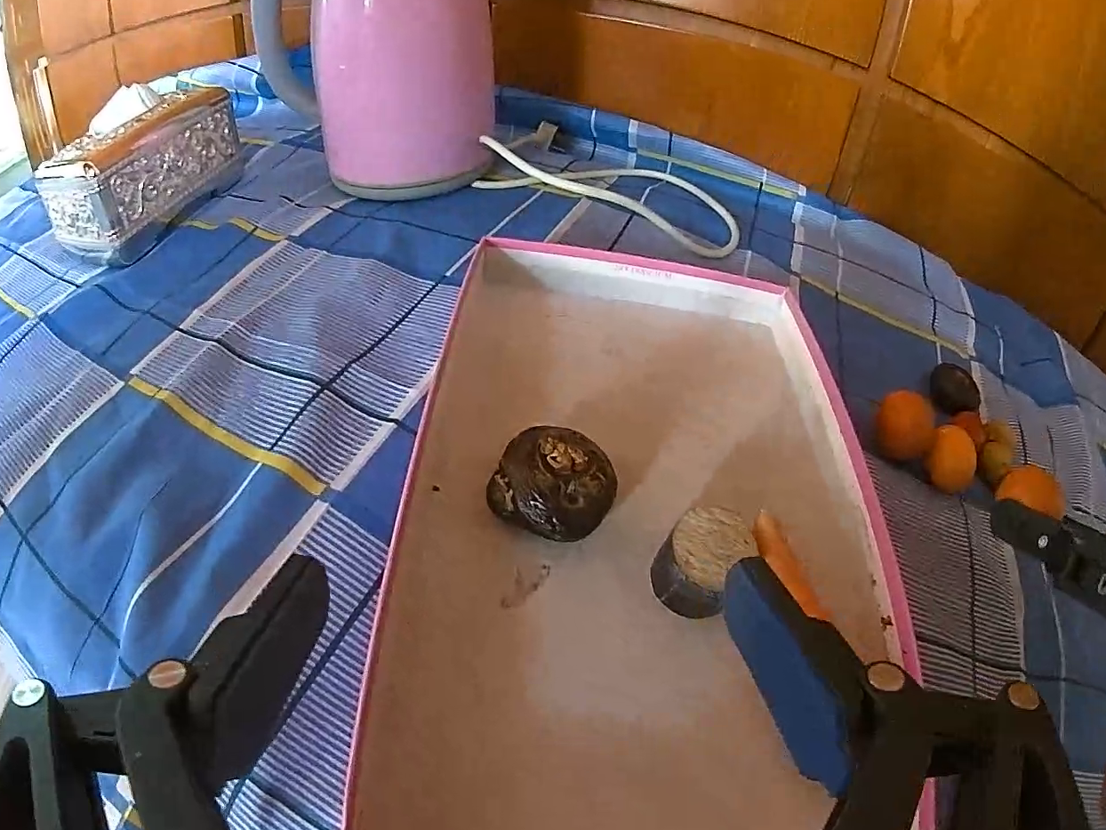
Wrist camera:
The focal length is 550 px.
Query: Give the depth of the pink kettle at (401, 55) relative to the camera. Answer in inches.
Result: 12.7 inches
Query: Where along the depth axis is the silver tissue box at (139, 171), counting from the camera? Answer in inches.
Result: 12.6 inches
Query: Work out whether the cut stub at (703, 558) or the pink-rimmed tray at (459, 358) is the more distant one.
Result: The pink-rimmed tray
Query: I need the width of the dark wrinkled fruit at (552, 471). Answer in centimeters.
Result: 4.6 centimeters
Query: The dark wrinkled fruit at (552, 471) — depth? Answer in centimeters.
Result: 20.0 centimeters
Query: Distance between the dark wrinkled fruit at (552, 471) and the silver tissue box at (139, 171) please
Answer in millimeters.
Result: 393 millimeters
